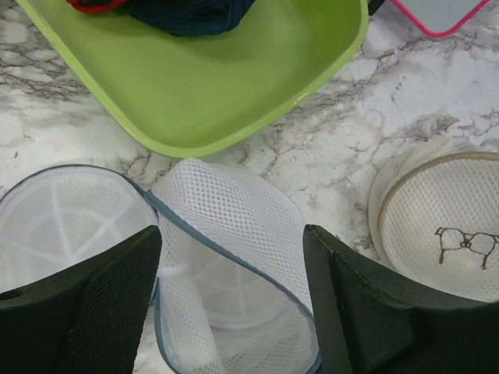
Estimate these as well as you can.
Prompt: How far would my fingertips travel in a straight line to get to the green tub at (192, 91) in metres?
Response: The green tub is 0.247 m away.

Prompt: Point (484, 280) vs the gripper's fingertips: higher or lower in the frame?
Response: Point (484, 280) is lower in the frame.

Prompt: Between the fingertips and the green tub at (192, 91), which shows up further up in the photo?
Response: The green tub at (192, 91) is further up in the photo.

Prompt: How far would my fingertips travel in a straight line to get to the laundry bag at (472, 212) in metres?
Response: The laundry bag at (472, 212) is 0.274 m away.

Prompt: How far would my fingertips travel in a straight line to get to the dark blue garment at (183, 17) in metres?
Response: The dark blue garment is 0.254 m away.

